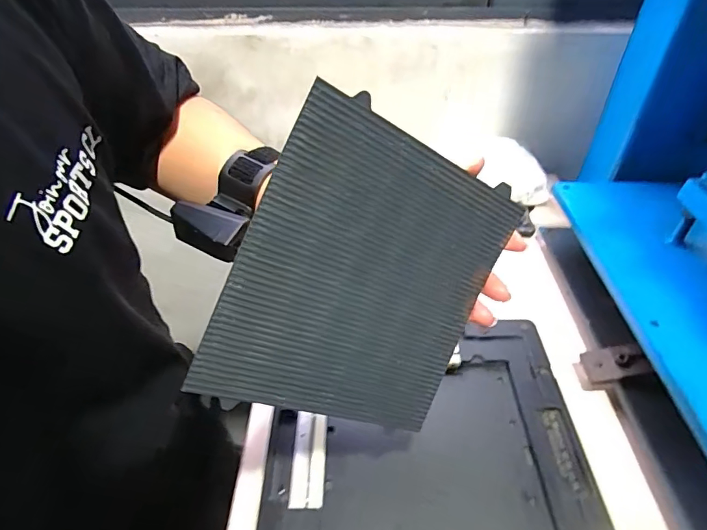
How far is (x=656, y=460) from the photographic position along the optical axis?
0.444 m

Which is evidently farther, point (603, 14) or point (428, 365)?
point (603, 14)

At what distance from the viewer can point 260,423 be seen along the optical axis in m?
0.462

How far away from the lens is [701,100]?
567mm

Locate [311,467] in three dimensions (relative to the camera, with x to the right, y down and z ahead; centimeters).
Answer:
(-3.6, 17.5, 38.4)

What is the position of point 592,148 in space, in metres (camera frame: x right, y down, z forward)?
(0.375, -0.183, 0.700)

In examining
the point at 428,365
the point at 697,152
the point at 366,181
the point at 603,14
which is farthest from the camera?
the point at 603,14

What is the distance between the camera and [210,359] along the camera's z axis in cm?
25.6

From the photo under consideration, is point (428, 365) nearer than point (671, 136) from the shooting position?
Yes

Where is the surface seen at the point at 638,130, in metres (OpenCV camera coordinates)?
(0.409, -0.193, 0.639)

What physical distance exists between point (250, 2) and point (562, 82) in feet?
1.682

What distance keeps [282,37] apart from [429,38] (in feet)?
0.760

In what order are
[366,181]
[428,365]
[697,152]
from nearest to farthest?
1. [366,181]
2. [428,365]
3. [697,152]

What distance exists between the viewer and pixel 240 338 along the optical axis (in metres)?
0.261

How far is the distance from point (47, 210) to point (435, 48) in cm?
65.1

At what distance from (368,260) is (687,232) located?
44.6 cm

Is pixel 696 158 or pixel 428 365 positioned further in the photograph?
pixel 696 158

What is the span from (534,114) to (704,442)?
55.0 centimetres

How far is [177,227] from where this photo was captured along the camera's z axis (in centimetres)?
34.6

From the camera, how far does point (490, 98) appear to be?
29.03 inches

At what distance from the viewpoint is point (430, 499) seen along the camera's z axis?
14.53 inches

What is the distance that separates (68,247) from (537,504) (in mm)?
380

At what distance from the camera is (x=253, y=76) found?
2.406ft
